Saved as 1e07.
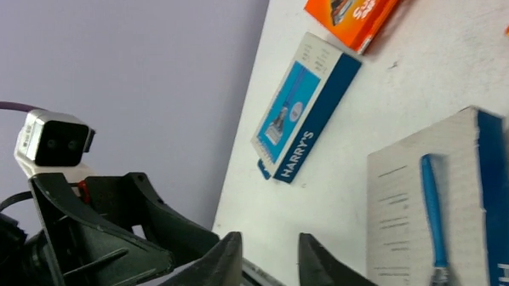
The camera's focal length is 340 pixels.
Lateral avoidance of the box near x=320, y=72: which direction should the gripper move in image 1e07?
left
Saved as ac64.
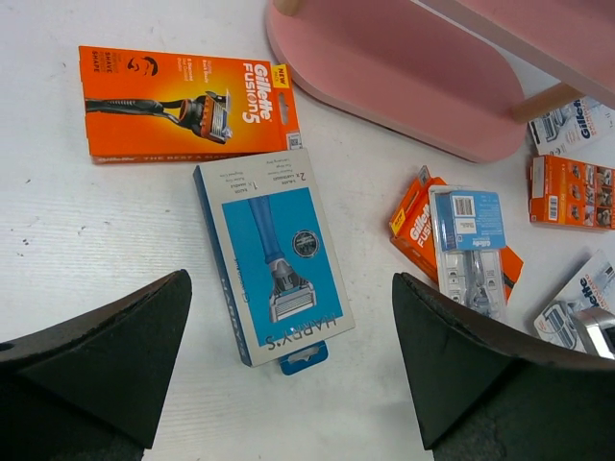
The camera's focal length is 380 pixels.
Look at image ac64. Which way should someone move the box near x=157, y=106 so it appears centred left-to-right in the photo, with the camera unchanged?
right
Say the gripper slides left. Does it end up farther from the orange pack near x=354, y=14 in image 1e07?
yes
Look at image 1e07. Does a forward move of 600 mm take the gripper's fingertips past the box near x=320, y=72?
yes
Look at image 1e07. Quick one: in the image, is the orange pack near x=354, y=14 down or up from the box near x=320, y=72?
up
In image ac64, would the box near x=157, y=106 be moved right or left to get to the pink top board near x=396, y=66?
right
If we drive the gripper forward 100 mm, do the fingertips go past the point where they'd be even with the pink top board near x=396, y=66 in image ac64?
no
